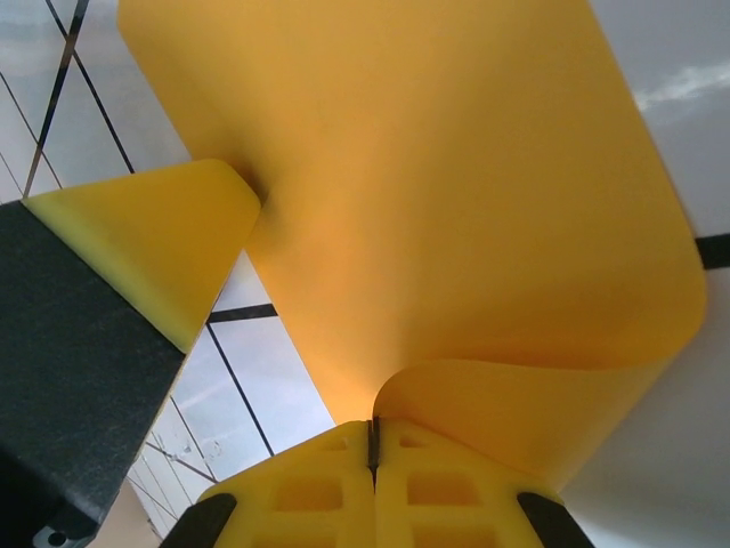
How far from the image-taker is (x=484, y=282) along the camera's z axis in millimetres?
73

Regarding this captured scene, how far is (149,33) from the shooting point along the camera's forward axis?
11.0cm

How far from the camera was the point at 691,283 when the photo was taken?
0.174ft

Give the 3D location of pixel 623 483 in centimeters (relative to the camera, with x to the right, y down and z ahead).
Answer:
(4.1, 3.3, 7.1)

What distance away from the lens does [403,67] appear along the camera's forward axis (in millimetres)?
68

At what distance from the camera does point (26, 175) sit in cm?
26.5

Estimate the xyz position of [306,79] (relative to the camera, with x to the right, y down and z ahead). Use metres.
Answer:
(-0.011, -0.036, 0.082)

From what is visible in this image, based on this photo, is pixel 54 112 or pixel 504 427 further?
pixel 54 112

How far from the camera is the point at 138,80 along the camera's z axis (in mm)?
125

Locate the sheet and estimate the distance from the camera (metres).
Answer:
[435,194], 0.073 metres

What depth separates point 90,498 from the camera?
78 millimetres

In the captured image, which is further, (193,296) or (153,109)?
(153,109)

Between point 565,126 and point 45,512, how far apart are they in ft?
0.348

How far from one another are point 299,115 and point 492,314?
0.052 m

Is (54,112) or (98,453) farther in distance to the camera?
(54,112)

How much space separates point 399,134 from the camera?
0.073 metres

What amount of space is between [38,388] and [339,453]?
0.050 meters

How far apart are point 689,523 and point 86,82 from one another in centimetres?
19.3
